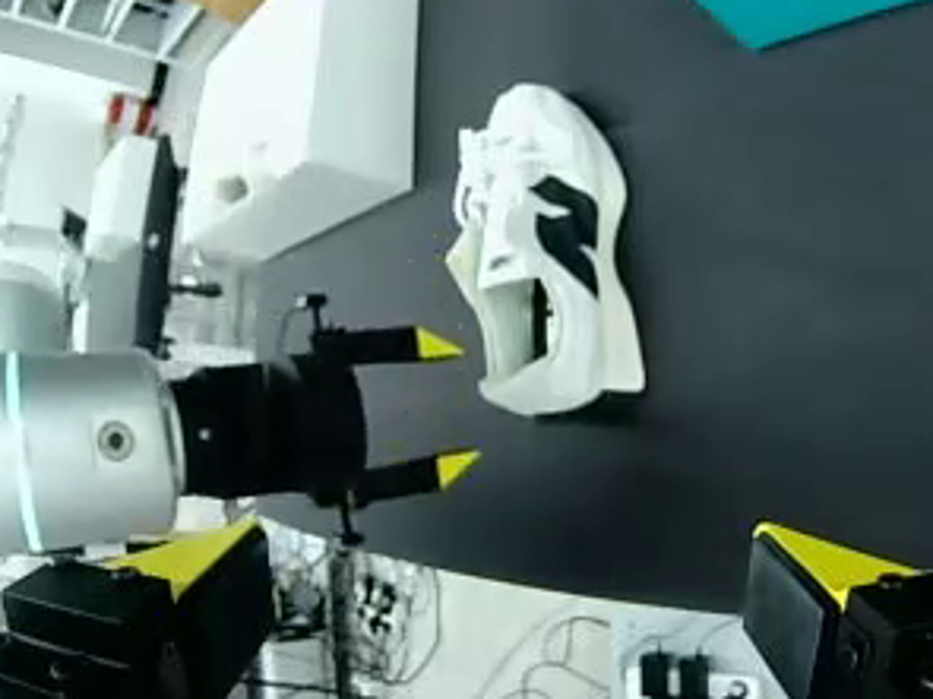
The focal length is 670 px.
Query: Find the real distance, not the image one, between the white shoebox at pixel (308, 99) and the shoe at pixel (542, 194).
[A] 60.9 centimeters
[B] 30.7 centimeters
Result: B
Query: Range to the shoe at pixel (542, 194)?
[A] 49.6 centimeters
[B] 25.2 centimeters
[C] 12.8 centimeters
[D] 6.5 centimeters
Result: A
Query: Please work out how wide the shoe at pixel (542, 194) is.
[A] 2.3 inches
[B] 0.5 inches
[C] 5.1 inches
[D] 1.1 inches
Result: C
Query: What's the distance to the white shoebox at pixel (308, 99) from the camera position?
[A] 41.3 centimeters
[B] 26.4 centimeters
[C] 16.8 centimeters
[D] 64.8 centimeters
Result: D
